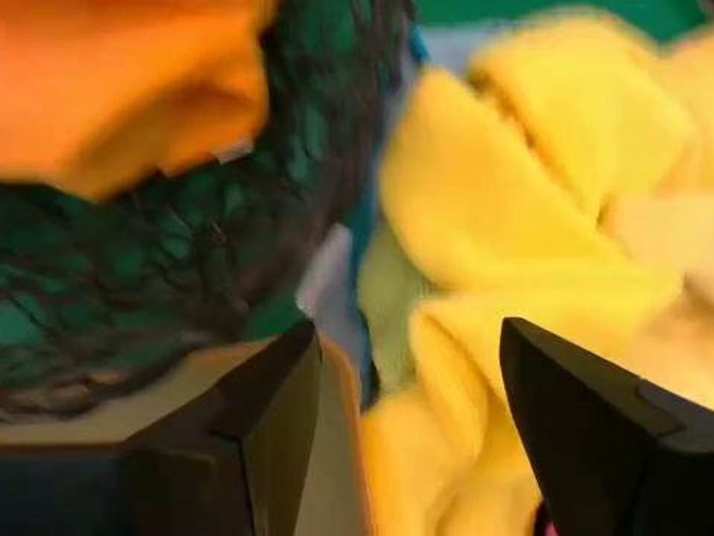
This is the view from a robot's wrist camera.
Is the robot's tool lined up with the yellow microfiber towel at (x=586, y=127), allowing 50 mm of error?

No.

Quick one: lateral offset from the jaws to the orange towel at (x=67, y=94) (mm)? No need to be exact.

Left: 128 mm.

From what the wrist cam shows, up or down to be dead-on the orange towel at (x=67, y=94)?

Up.

Along the approach axis only, how far from the fingertips to the yellow microfiber towel at (x=586, y=127) (mm)? No need to be exact.

~107 mm.

What's the camera depth reading for the orange towel at (x=67, y=94) (mm)? No need to be exact.

~190 mm.

